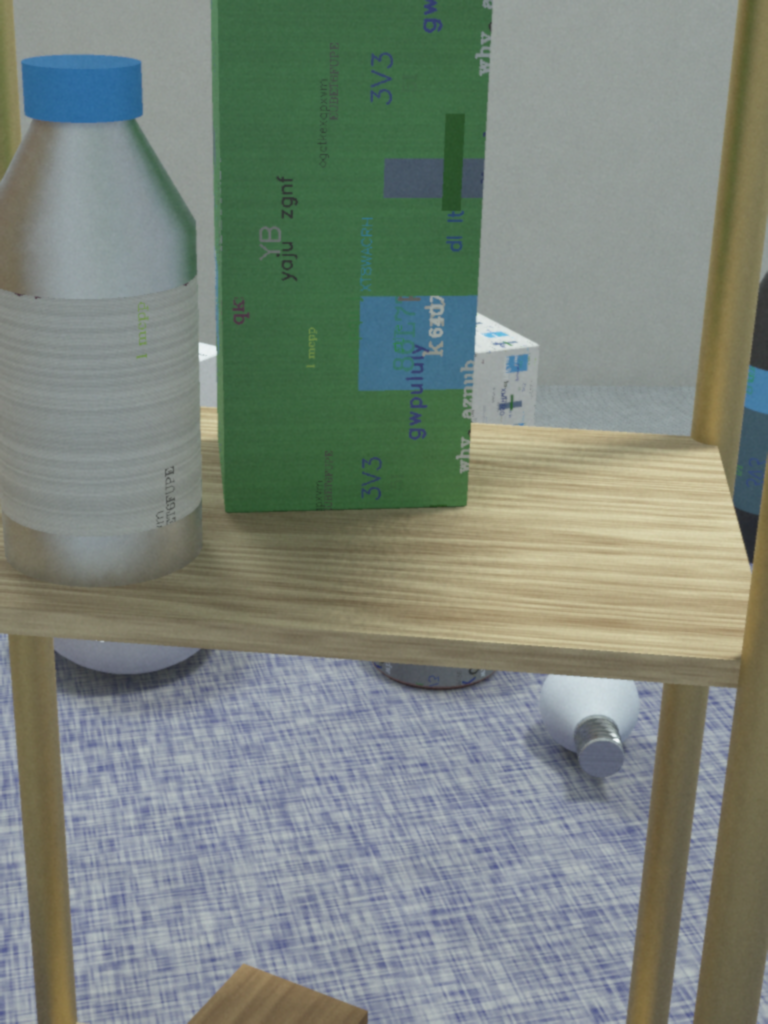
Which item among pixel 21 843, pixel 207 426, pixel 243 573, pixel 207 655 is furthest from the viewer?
pixel 207 655

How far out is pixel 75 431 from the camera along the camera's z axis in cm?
40.1

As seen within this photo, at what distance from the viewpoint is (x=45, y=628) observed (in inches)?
16.04

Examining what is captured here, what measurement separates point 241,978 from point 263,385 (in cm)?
28.0

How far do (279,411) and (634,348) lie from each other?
3.940 m

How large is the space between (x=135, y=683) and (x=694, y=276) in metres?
3.498

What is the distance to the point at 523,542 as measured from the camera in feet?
1.489

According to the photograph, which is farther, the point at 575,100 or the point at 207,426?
the point at 575,100

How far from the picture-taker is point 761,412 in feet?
3.677

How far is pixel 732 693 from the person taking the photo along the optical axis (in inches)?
38.51

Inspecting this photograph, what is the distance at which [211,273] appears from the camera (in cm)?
416.2

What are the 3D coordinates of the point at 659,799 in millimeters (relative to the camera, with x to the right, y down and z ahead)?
(106, 111, 594)

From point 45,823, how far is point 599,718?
0.350 metres

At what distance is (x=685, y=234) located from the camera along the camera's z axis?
4187 millimetres

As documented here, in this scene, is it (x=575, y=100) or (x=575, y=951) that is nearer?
(x=575, y=951)

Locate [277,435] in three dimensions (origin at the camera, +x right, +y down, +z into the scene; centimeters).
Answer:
(-3.2, -2.3, 46.0)

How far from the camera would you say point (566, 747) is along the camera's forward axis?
0.896 m
